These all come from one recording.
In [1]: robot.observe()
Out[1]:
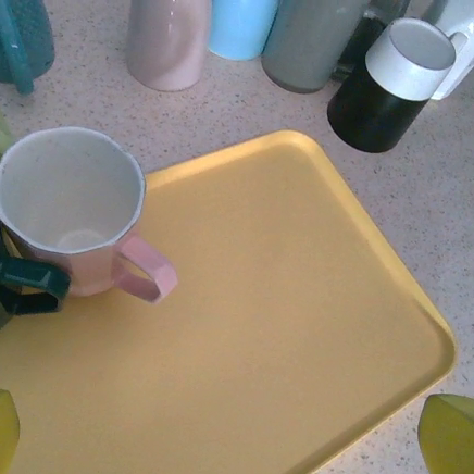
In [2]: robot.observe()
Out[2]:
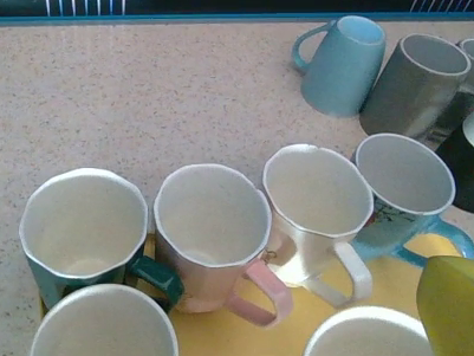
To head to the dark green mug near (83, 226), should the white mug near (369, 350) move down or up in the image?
up
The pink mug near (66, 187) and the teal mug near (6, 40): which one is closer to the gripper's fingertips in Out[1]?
pink mug
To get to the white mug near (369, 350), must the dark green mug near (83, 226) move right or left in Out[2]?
right
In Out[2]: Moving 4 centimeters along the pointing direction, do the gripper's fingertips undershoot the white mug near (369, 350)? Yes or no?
Yes.
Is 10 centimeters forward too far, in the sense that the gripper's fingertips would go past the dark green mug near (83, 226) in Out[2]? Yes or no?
No.
